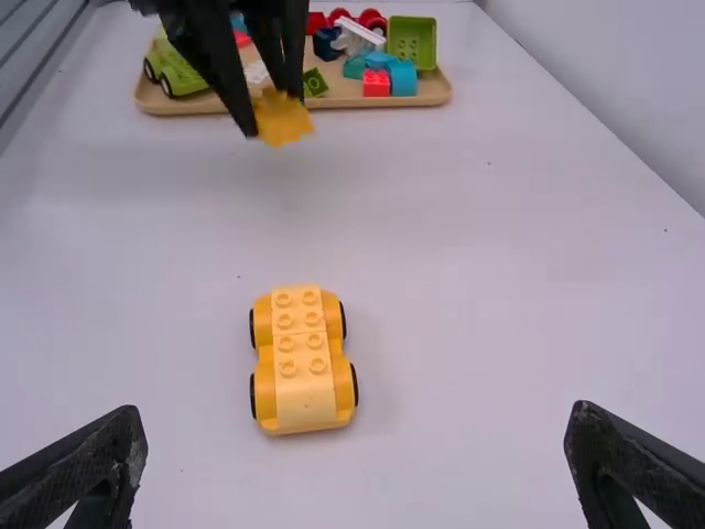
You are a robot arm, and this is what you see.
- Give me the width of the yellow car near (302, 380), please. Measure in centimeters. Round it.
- Approx. 5 cm
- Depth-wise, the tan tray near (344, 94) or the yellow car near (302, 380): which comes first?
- The yellow car
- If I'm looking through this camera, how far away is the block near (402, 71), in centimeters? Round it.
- Approx. 52 cm
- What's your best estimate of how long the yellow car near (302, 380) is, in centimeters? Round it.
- Approx. 9 cm
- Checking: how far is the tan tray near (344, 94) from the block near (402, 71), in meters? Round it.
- Approx. 0.08 m
